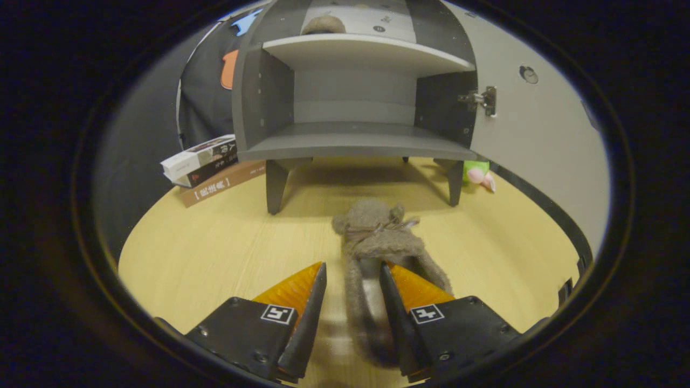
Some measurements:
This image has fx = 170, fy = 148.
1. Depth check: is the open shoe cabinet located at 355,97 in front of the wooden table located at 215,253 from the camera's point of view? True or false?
false
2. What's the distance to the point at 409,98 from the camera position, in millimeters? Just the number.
376
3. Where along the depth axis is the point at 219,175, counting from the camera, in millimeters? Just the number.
328
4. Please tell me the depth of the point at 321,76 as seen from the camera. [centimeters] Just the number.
32.7
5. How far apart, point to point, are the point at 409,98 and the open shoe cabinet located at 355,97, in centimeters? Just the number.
14.8
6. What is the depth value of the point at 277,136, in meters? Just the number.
0.245
